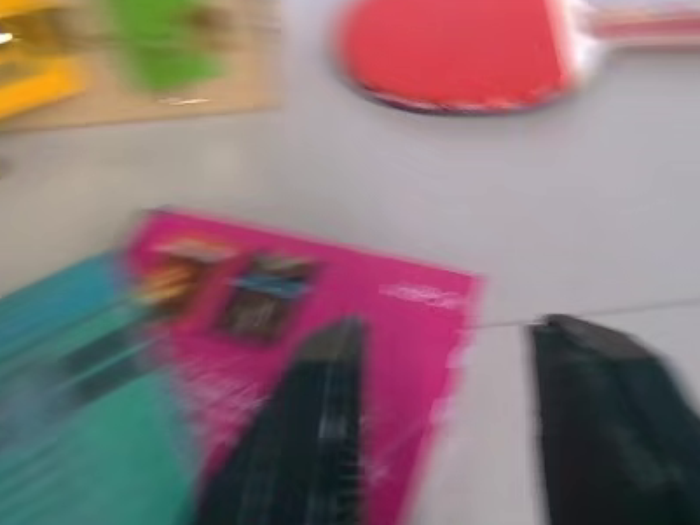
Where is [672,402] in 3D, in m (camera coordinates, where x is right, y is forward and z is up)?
(0.034, 0.070, -0.015)

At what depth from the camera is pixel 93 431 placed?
0.223m

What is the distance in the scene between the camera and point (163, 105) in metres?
0.399

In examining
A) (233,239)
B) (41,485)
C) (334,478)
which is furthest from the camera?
(233,239)

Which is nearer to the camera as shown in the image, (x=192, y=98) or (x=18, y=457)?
(x=18, y=457)

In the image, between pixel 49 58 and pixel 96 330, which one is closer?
pixel 96 330

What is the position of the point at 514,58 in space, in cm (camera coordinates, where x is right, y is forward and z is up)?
(9.9, 41.1, 12.3)

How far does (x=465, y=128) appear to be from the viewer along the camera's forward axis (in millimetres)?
391

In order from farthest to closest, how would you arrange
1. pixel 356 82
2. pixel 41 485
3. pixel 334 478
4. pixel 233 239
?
pixel 356 82, pixel 233 239, pixel 41 485, pixel 334 478

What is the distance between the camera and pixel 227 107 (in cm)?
40.3

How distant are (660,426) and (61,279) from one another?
246 millimetres

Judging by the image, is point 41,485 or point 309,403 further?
point 41,485

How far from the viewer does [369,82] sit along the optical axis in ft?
1.330

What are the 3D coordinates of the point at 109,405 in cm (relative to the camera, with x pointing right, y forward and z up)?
(-7.8, 22.8, -4.7)

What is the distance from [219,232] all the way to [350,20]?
0.674 ft

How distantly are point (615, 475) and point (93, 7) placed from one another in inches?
13.93

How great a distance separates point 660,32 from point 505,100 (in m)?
0.120

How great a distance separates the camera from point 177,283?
0.289m

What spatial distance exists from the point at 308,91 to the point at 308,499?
0.379m

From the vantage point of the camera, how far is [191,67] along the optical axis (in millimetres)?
381

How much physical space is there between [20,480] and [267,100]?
25.6 centimetres

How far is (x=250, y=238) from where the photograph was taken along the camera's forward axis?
0.305 metres

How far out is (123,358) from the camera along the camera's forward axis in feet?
0.783
